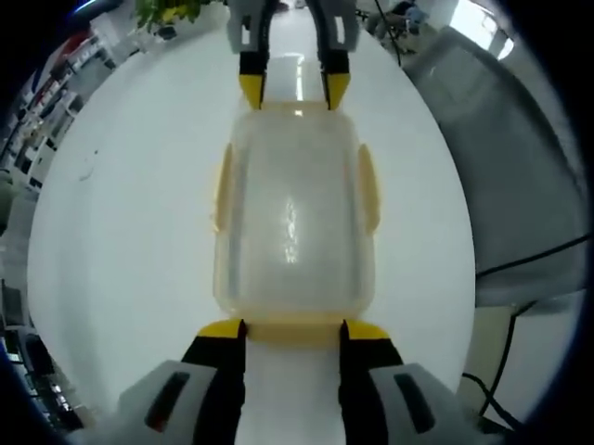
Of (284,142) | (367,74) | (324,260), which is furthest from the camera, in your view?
(367,74)

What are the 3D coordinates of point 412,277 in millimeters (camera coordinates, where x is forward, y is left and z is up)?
(146, -105, -42)

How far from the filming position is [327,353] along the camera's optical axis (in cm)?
13.2

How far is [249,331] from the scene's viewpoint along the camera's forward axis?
10.6 centimetres

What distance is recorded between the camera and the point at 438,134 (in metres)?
0.19

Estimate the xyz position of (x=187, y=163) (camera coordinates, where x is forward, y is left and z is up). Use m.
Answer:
(0.180, 0.114, 0.071)

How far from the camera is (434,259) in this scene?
0.15 m

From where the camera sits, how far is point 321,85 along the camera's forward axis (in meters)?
0.21

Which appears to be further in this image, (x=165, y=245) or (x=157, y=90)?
(x=157, y=90)

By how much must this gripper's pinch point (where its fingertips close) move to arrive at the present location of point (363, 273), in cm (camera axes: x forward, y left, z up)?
(0.3, -5.1, 2.1)

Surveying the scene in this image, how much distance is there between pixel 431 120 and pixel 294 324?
305mm

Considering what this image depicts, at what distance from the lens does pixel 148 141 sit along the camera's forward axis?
0.643ft

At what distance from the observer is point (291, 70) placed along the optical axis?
0.22 m

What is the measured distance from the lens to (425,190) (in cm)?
16.7

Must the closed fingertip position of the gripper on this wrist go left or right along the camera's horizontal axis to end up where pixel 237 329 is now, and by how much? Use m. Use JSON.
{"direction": "left", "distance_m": 0.026}

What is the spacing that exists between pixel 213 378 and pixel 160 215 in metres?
0.17

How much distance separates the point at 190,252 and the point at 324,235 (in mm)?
115

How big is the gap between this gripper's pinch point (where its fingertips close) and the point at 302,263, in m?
0.03

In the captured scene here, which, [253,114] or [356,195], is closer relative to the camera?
[356,195]

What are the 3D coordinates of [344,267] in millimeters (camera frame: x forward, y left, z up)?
(125, -34, -25)

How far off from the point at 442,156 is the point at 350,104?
0.438 feet

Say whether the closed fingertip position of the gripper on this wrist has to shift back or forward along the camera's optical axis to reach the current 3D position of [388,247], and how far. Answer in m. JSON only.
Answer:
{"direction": "forward", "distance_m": 0.029}

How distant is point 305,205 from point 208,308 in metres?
0.12

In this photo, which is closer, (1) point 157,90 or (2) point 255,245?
(2) point 255,245

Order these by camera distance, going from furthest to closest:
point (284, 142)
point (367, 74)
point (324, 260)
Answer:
point (367, 74) → point (284, 142) → point (324, 260)

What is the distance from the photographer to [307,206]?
5.30 inches
